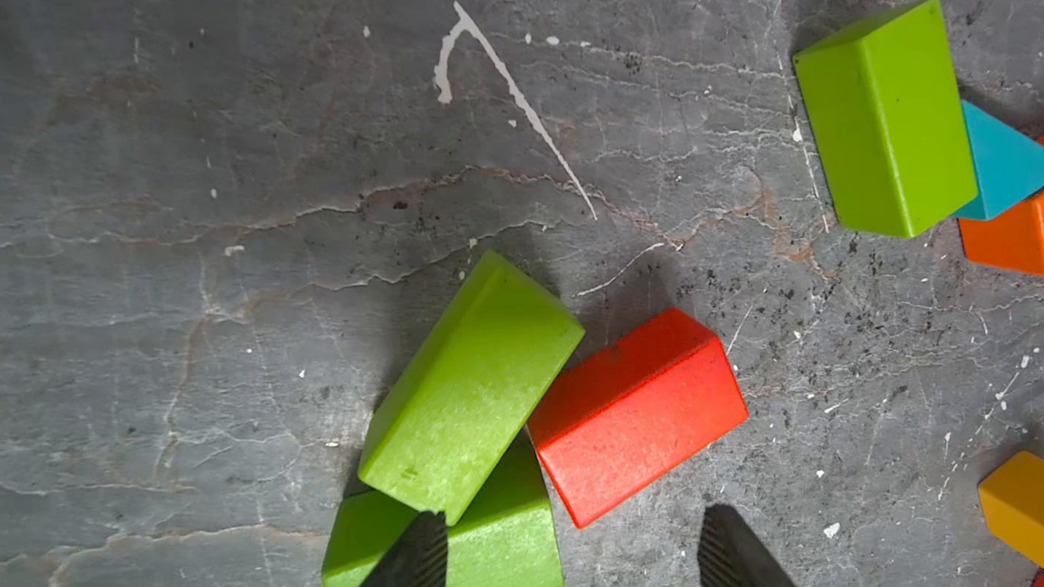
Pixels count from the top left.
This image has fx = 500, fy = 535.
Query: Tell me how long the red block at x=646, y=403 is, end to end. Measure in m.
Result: My estimate is 0.059 meters.
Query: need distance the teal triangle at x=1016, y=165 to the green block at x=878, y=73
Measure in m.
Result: Around 0.063 meters.
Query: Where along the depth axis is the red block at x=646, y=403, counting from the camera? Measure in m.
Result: Roughly 0.139 meters from the viewpoint.
